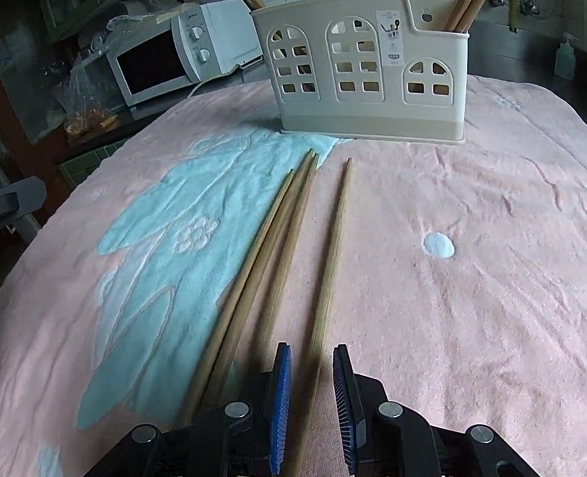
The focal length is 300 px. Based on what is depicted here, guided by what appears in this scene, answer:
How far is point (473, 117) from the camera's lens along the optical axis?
286 millimetres

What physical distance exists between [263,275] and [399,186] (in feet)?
0.387

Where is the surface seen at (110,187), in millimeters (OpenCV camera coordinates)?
(-243, -74, 347)

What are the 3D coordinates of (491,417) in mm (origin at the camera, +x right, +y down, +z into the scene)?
(83, 73, 91)

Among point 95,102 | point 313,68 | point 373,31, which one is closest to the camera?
point 373,31

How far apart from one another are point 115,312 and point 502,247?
26.2 centimetres

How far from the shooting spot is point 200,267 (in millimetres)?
197

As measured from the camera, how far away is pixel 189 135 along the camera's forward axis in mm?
403

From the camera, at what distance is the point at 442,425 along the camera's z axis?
0.314 ft

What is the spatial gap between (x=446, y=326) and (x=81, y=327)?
0.796 ft

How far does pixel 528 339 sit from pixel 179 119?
561 millimetres

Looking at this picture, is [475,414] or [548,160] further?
[548,160]

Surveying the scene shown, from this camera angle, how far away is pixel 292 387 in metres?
0.125

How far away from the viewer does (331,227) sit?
7.66 inches

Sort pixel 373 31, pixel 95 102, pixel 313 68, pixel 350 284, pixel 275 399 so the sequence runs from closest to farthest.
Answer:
pixel 275 399 < pixel 350 284 < pixel 373 31 < pixel 313 68 < pixel 95 102

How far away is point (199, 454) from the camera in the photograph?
2.19 inches

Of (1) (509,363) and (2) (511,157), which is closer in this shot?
(1) (509,363)

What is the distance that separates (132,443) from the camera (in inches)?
2.23

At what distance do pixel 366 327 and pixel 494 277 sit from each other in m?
0.079

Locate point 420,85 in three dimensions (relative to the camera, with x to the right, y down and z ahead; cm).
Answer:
(10.6, -13.5, 22.3)

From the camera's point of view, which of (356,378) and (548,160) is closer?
(356,378)

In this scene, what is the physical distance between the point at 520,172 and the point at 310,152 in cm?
18.8

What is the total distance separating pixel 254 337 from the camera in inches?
5.84
